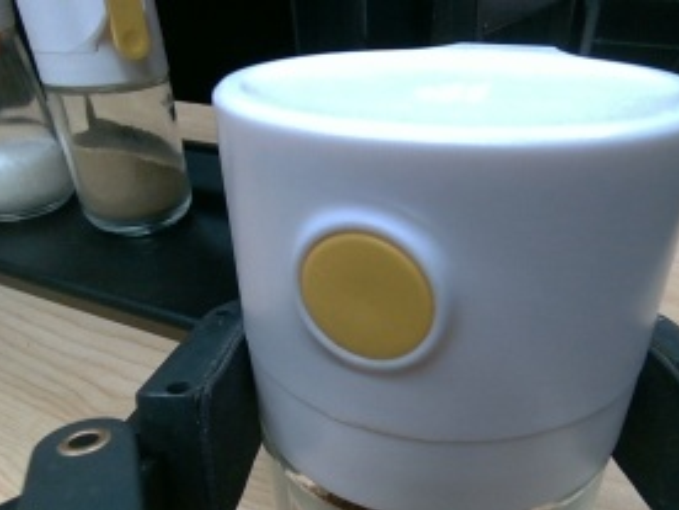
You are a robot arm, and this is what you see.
Prompt: Find the true width of the round yellow button. Measure in centimetres.
Response: 1.2

Prompt: Which is more close to camera, the round yellow button or the salt shaker seen at x=94, y=38?
Response: round yellow button

Prompt: How far from the round yellow button seen at x=367, y=296 is the salt shaker seen at x=94, y=38, in centimetres?
Response: 25.7

